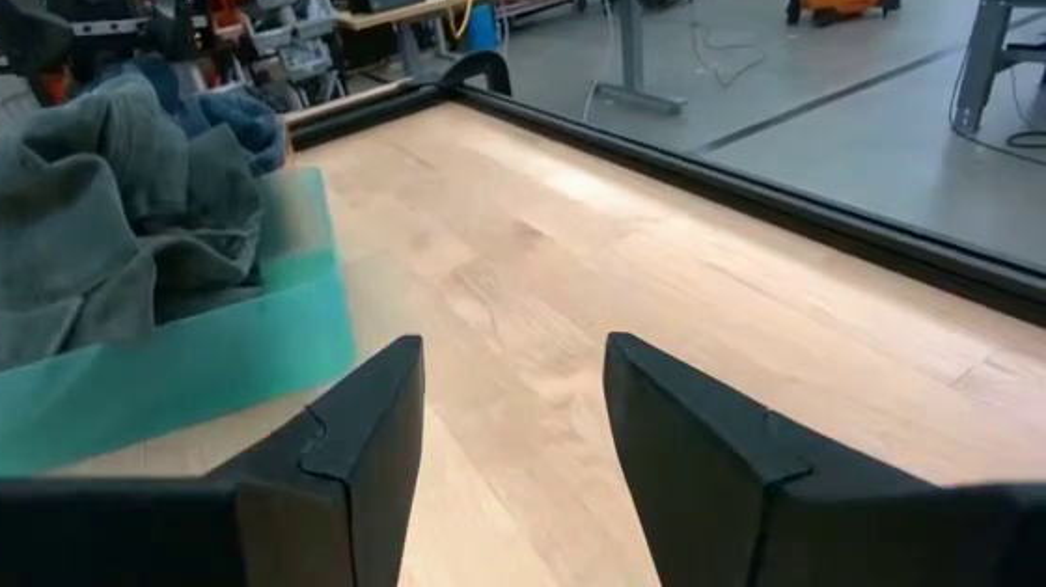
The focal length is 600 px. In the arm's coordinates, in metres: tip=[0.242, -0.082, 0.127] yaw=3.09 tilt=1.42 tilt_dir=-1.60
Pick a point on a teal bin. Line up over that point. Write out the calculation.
Teal bin: at (66, 409)
Where the gripper would land: below the picture
Gap right in the picture ≈ -0.234 m
Gap up in the picture ≈ 0.141 m
Picture right, in the arm's axes = (cos(yaw), sin(yaw)) = (cos(3.09), sin(3.09)) = (-0.999, 0.052)
Picture up, in the arm's axes = (-sin(yaw), cos(yaw)) = (-0.052, -0.999)
Move = gap right * picture right + gap up * picture up = -0.234 * (-0.999, 0.052) + 0.141 * (-0.052, -0.999) = (0.226, -0.153) m
Goal = tip + move = (0.242, -0.082) + (0.226, -0.153) = (0.468, -0.235) m
Distance to move = sqrt(0.226^2 + (-0.153)^2) = 0.273 m
Lined up to begin with (within 0.02 m)? 0.273 >= 0.02, so no
